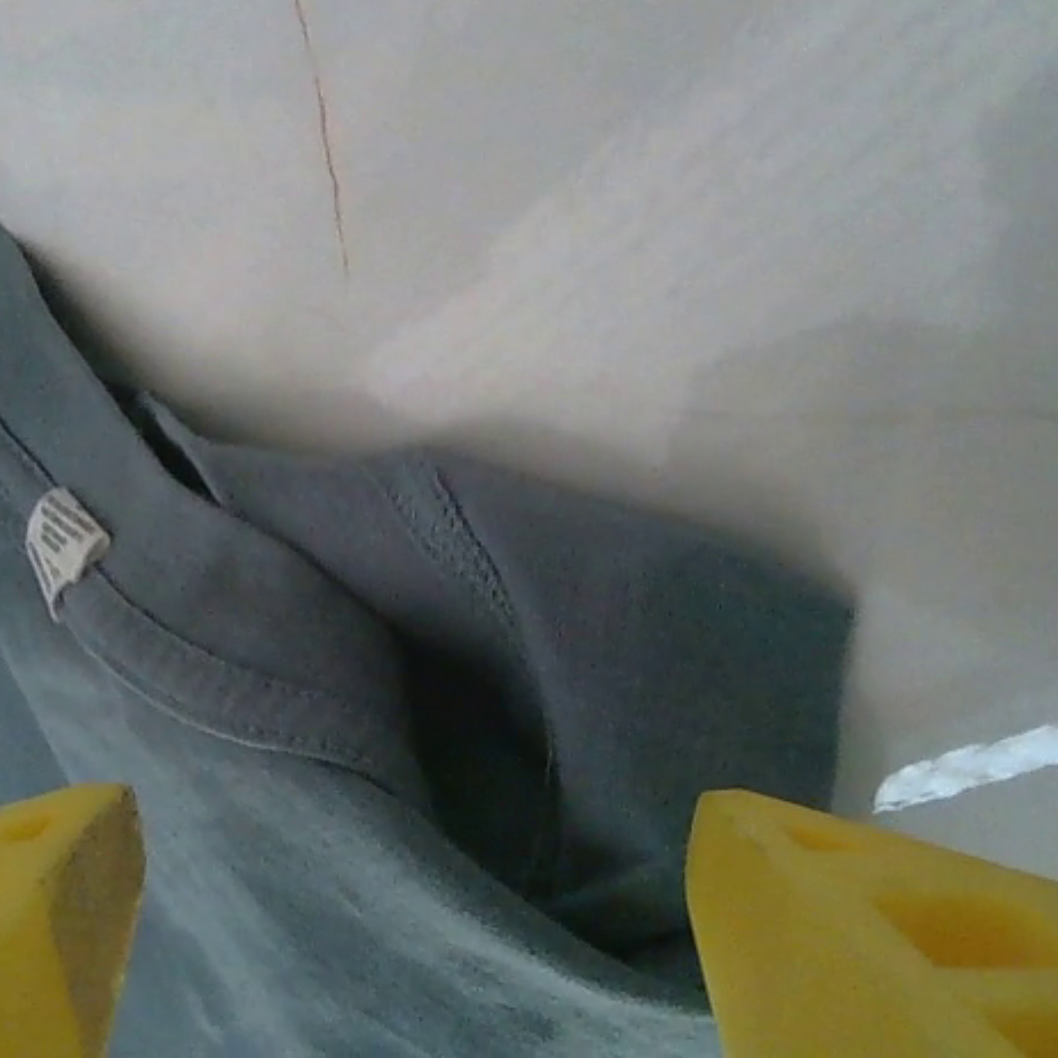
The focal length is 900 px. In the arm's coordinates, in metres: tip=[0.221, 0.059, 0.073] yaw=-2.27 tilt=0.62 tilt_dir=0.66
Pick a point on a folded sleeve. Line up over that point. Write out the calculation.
Folded sleeve: at (660, 646)
Where the gripper would land: (583, 670)
Gap right in the image ≈ 0.008 m
Gap up in the image ≈ 0.003 m
Image right, in the arm's axes = (cos(yaw), sin(yaw)) = (cos(-2.27), sin(-2.27)) = (-0.644, -0.765)
Image up, in the arm's axes = (-sin(yaw), cos(yaw)) = (0.765, -0.644)
Move = gap right × image right + gap up × image up = 0.008 × (-0.644, -0.765) + 0.003 × (0.765, -0.644) = (-0.003, -0.008) m
Target = tip + move = (0.221, 0.059) + (-0.003, -0.008) = (0.218, 0.051) m
Distance to move = √((-0.003)² + (-0.008)²) = 0.009 m
Already lined up (within 0.02 m)? 0.009 < 0.02, so yes
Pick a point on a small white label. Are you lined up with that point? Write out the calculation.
Small white label: at (65, 546)
Where the gripper would land: (583, 670)
Gap right in the image ≈ -0.094 m
Gap up in the image ≈ 0.002 m
Image right, in the arm's axes = (cos(yaw), sin(yaw)) = (cos(-2.27), sin(-2.27)) = (-0.644, -0.765)
Image up, in the arm's axes = (-sin(yaw), cos(yaw)) = (0.765, -0.644)
Move = gap right × image right + gap up × image up = -0.094 × (-0.644, -0.765) + 0.002 × (0.765, -0.644) = (0.062, 0.071) m
Target = tip + move = (0.221, 0.059) + (0.062, 0.071) = (0.283, 0.130) m
Distance to move = √(0.062² + 0.071²) = 0.094 m
Lined up (within 0.02 m)? 0.094 ≥ 0.02, so no
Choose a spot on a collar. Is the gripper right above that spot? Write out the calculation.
Collar: at (202, 646)
Where the gripper would land: (583, 670)
Gap right in the image ≈ -0.055 m
Gap up in the image ≈ -0.004 m
Image right, in the arm's axes = (cos(yaw), sin(yaw)) = (cos(-2.27), sin(-2.27)) = (-0.644, -0.765)
Image up, in the arm's axes = (-sin(yaw), cos(yaw)) = (0.765, -0.644)
Move = gap right × image right + gap up × image up = -0.055 × (-0.644, -0.765) + (-0.004) × (0.765, -0.644) = (0.032, 0.045) m
Target = tip + move = (0.221, 0.059) + (0.032, 0.045) = (0.253, 0.104) m
Distance to move = √(0.032² + 0.045²) = 0.055 m
Lined up (within 0.02 m)? 0.055 ≥ 0.02, so no
